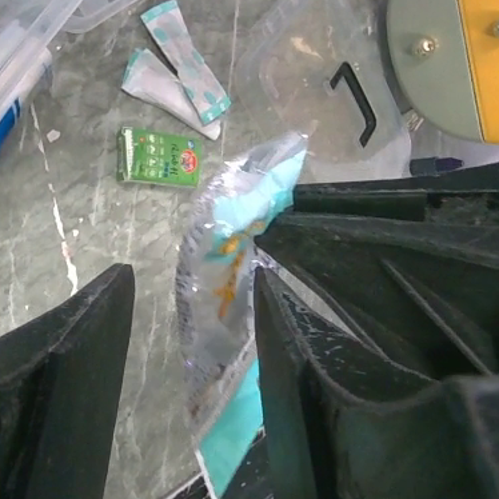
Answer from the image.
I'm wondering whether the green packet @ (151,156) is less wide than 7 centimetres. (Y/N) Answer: Y
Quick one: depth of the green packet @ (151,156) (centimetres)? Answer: 33.6
